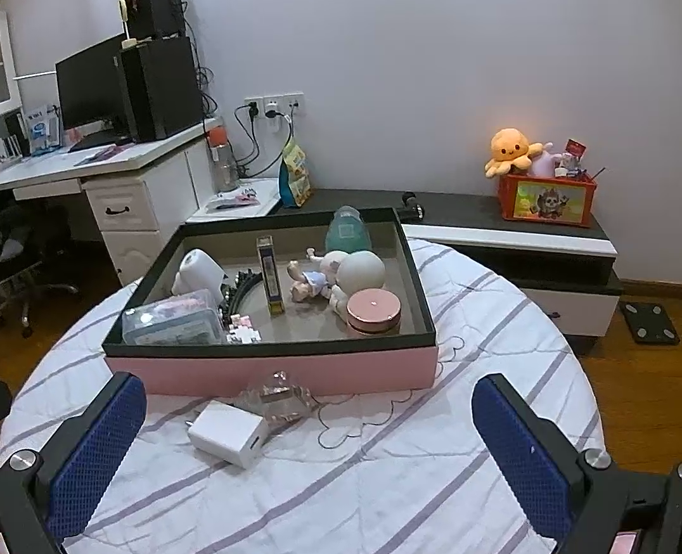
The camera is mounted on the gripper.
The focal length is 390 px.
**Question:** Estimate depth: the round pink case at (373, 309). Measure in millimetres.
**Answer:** 315mm

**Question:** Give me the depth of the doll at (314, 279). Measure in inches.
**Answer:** 16in

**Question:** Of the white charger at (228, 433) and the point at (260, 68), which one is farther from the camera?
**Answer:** the point at (260, 68)

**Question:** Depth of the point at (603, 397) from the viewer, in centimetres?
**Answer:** 103cm

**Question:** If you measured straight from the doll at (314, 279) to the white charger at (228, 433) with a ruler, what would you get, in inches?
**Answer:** 7in

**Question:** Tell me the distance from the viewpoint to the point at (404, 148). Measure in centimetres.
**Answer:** 139cm

